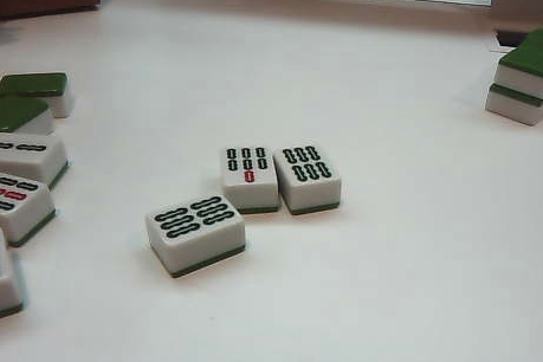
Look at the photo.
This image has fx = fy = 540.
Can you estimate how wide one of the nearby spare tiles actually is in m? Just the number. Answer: 0.033
